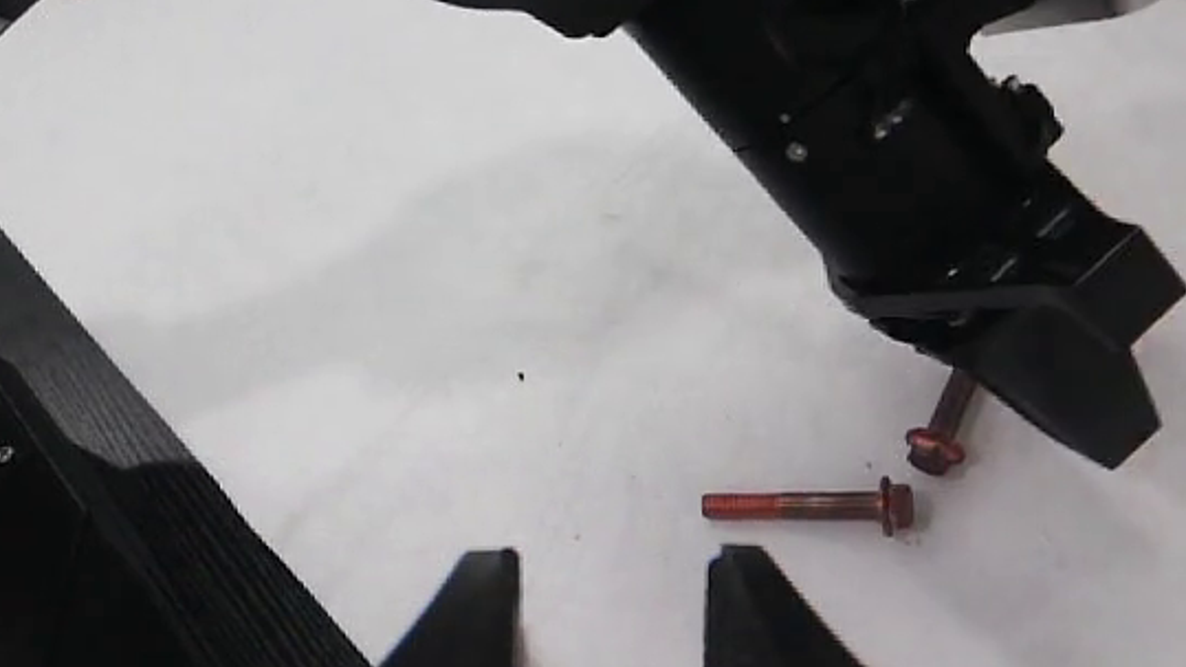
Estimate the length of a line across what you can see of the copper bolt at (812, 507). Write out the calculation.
Physical size ≈ 7.3 cm
Edges: (703, 507), (914, 507)
Size in pixels = 914 - 703 = 211 px
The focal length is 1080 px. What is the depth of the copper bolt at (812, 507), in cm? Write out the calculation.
Distance from the camera = focal length · physical size / size in pixels = 1080 · 7.3 / 211 = 37.4 cm
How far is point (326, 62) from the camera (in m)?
0.56
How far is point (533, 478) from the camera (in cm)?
42.0
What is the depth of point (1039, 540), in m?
0.36
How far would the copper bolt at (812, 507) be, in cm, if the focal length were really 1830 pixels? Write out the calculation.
Distance from the camera = focal length · physical size / size in pixels = 1830 · 7.3 / 211 = 63.3 cm
